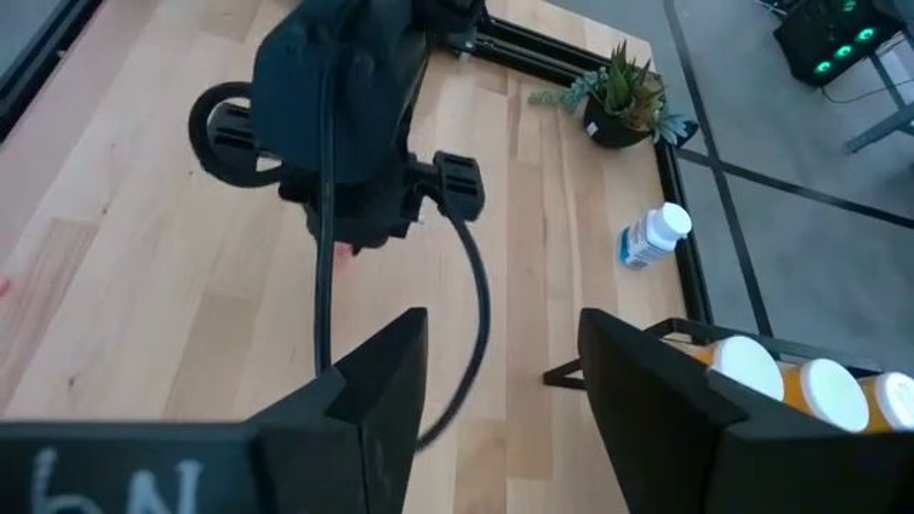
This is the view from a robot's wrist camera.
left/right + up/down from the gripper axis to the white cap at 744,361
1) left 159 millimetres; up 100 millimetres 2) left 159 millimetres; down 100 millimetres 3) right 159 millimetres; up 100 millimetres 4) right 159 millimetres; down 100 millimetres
4)

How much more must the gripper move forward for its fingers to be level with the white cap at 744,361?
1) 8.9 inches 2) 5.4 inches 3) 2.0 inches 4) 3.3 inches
2)

